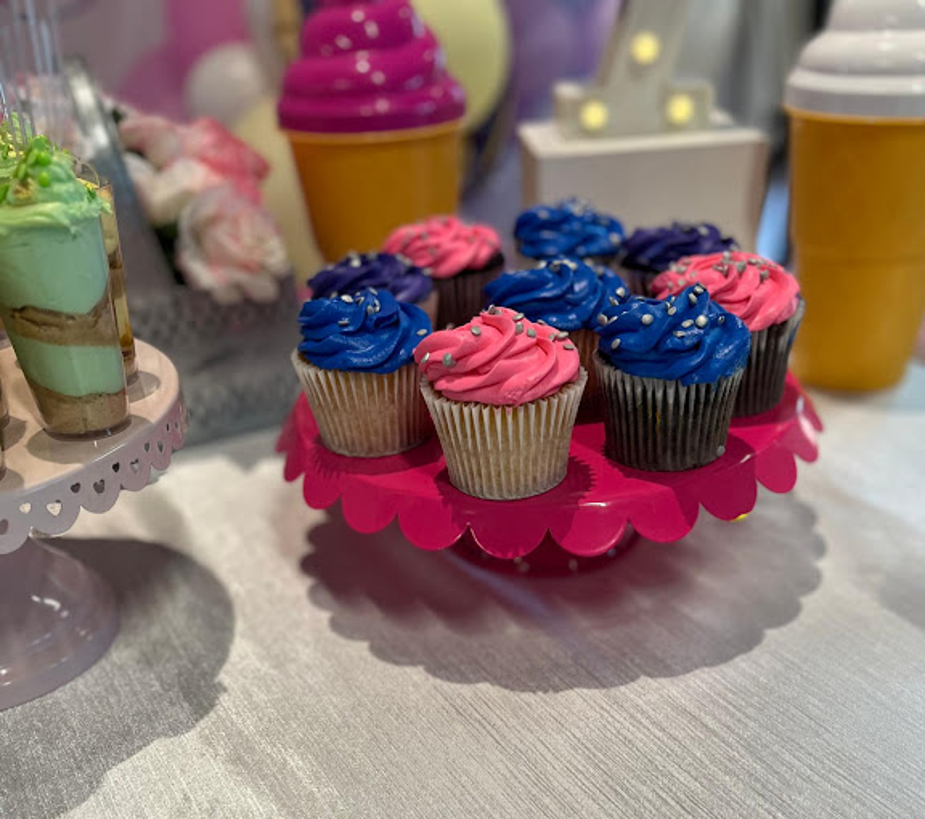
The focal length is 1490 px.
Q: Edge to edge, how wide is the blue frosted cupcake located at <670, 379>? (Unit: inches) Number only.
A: 2.5
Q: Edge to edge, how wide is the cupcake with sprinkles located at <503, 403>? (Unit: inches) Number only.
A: 2.6
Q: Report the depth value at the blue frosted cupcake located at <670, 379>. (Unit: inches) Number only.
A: 25.3
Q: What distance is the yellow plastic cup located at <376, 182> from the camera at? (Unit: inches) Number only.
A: 36.6
